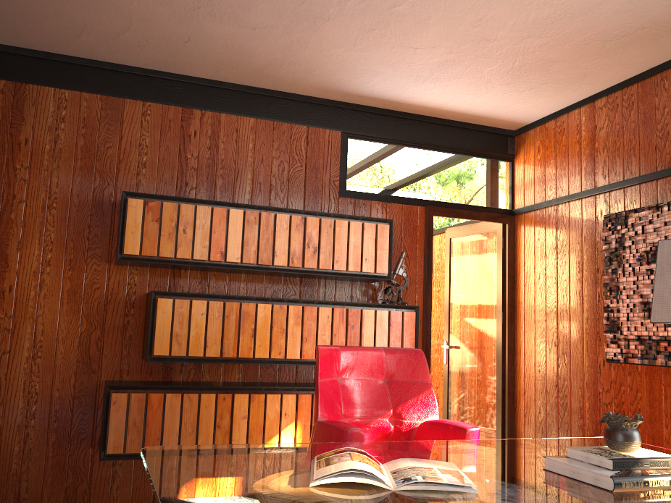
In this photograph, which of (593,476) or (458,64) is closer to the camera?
(593,476)

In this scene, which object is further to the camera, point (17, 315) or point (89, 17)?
point (17, 315)

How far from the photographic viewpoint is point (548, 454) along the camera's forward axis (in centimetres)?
222

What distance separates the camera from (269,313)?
374cm

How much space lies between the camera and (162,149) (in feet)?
12.9

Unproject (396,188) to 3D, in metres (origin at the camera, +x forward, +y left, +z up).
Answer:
(4.50, -0.43, 0.44)

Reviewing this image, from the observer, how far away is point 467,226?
5.15 metres

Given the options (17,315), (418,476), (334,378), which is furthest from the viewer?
(17,315)

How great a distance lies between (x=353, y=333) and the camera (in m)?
3.91

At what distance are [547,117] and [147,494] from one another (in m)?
3.56

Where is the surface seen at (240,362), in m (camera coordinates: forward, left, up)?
(3.68, 0.55, -0.63)

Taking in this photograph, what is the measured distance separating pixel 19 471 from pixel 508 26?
3.49m

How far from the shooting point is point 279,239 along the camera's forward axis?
381cm

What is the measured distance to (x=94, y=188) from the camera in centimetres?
377

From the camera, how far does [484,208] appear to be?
4717 millimetres

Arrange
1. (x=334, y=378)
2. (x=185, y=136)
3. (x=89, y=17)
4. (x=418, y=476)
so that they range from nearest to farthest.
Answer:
1. (x=418, y=476)
2. (x=334, y=378)
3. (x=89, y=17)
4. (x=185, y=136)

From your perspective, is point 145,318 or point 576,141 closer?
point 145,318

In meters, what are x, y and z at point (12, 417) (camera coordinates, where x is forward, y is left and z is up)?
(3.50, 1.76, -0.91)

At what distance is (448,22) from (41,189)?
2438mm

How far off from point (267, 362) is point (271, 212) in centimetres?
89

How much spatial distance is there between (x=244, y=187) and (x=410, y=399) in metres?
1.79

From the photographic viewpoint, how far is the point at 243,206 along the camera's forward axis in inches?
149

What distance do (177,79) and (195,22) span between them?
74cm
